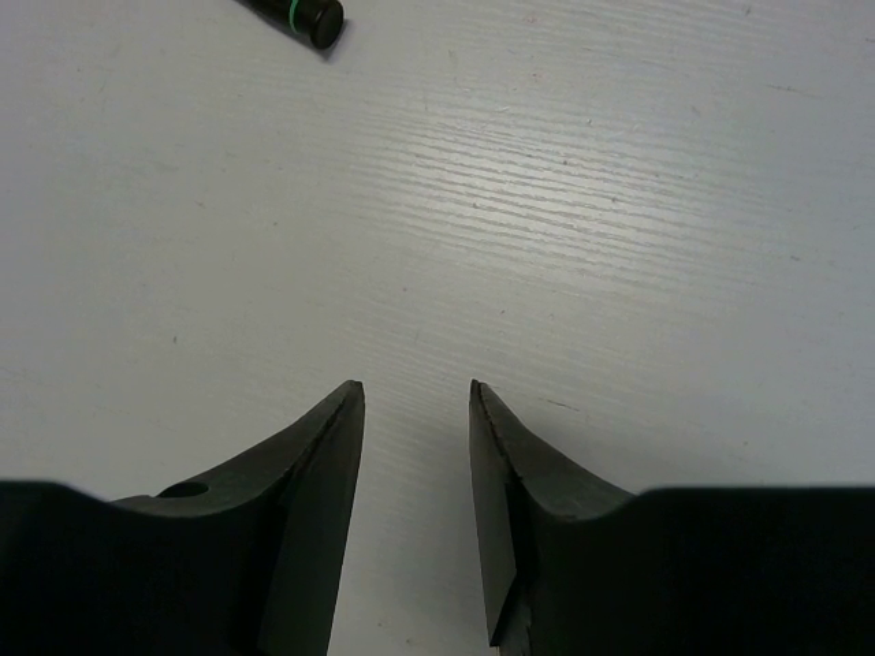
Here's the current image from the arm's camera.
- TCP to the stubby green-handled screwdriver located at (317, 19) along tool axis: 15 cm
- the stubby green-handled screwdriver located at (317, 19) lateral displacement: left by 4 cm
